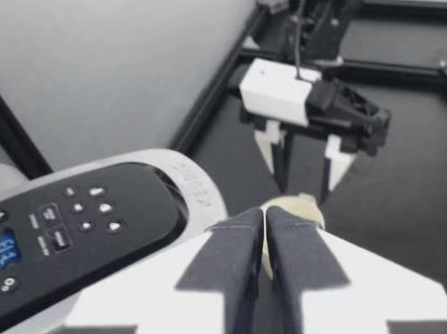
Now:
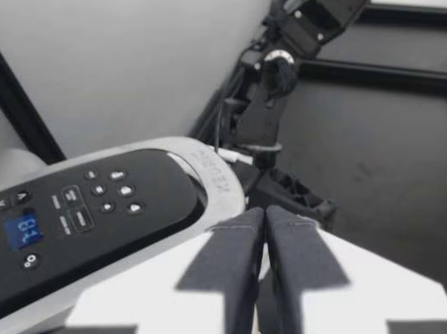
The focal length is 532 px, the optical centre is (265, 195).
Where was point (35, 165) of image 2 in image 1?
[16, 180]
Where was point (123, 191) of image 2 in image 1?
[102, 208]
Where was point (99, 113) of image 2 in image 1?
[82, 120]
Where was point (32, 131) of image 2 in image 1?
[14, 142]
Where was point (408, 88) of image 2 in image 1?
[396, 85]
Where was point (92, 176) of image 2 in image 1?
[71, 192]
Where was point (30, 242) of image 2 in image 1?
[8, 264]
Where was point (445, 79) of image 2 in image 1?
[432, 74]
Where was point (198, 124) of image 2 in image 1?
[184, 124]
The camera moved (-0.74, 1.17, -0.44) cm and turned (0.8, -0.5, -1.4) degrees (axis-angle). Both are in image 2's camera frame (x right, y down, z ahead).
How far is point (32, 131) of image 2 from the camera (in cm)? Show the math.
Match in image 1: (14, 142)
Lens distortion: small
With the camera's turn undone = (14, 142) rotated by (-0.8, 0.5, 1.4) degrees = (21, 144)
Parallax in y = 144 - 131 = 13 px
Pixels from centre = 144 - 195 = -51 px
Depth = (focal length × move down - pixels from centre × move ahead) / parallax = (532 × 1.17 - (-51) × (-0.44)) / 13 = (622.44 - 22.44) / 13 = 600 / 13 = 46.2 cm
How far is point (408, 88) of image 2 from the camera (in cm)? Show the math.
Match in image 1: (396, 85)
Lens distortion: small
With the camera's turn undone = (396, 85) rotated by (-0.8, 0.5, 1.4) degrees = (403, 96)
Parallax in y = 96 - 88 = 8 px, too small to triangulate
Depth ≈ 72.8 cm
